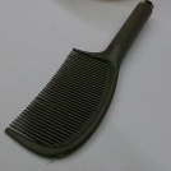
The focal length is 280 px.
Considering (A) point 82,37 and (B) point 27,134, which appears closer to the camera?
(B) point 27,134

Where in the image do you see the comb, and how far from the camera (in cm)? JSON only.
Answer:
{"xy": [73, 100], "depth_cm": 21.2}

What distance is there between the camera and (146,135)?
211mm

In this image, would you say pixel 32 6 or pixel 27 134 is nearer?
pixel 27 134

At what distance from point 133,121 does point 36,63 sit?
9.4 cm

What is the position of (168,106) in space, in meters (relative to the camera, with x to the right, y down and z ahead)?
(0.065, 0.016, 0.236)

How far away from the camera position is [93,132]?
7.80 inches

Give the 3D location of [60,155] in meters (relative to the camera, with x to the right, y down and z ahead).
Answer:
(-0.017, 0.045, 0.185)

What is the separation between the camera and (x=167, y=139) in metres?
0.213

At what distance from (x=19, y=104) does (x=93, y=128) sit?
0.058 m

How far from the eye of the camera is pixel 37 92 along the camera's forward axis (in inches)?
8.62

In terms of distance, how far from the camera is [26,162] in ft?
0.580

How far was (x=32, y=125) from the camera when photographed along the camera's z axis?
0.193 meters

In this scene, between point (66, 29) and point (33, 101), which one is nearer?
point (33, 101)

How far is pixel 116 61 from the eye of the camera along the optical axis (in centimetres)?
24.5

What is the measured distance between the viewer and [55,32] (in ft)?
0.918

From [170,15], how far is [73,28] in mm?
125

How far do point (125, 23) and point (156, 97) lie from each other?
86 millimetres
